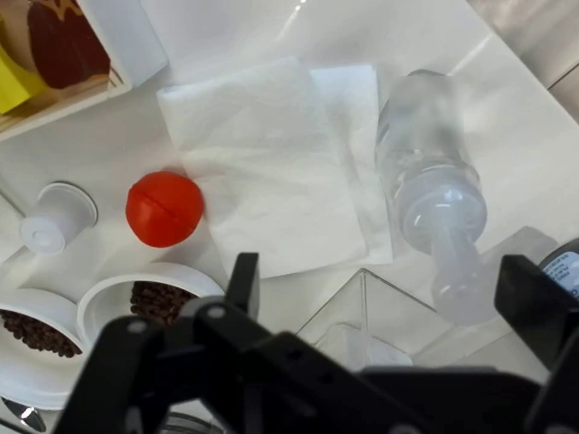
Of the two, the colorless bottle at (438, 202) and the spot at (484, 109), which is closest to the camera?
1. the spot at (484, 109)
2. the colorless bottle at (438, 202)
2
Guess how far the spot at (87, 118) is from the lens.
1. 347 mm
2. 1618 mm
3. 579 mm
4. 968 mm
1
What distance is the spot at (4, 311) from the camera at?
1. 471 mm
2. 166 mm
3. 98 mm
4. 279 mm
1
